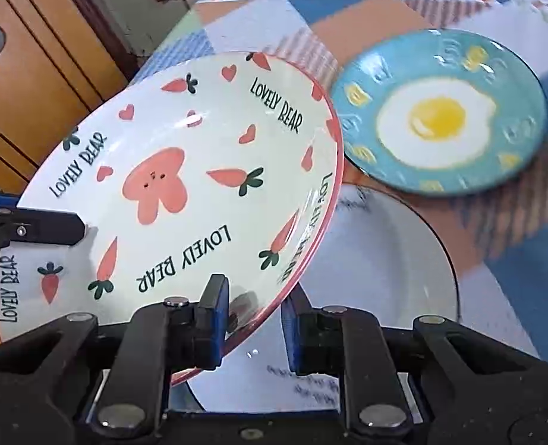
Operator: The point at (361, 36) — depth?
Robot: approximately 468 mm
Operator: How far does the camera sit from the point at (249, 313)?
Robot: approximately 139 mm
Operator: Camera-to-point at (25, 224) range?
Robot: approximately 199 mm
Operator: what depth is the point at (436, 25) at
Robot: approximately 441 mm
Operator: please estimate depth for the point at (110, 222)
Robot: approximately 220 mm
